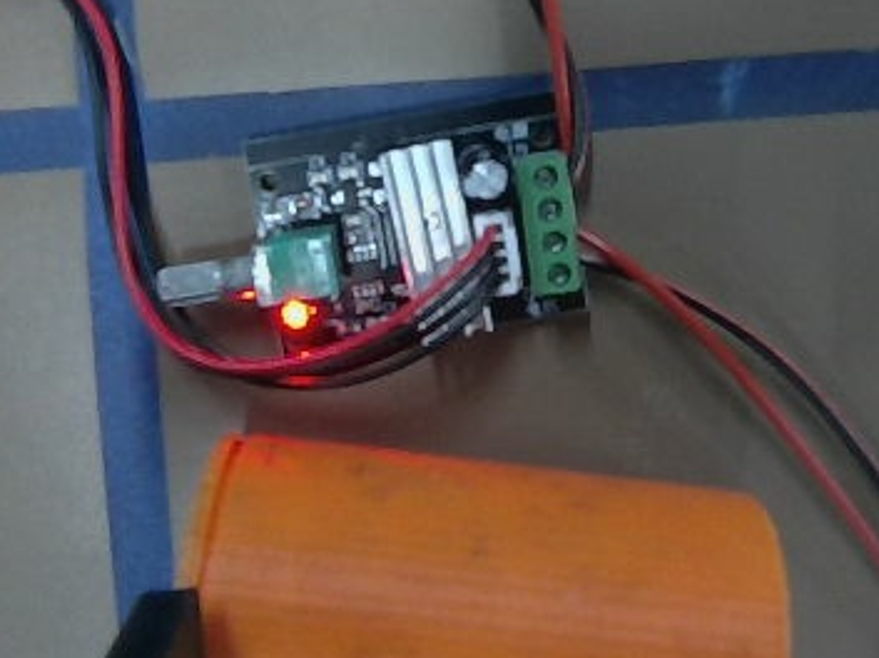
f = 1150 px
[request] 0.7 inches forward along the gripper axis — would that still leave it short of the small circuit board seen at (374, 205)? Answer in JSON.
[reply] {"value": true}
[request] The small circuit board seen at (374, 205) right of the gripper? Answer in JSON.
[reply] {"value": false}
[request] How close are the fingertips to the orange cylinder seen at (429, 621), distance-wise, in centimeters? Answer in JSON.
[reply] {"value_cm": 2}
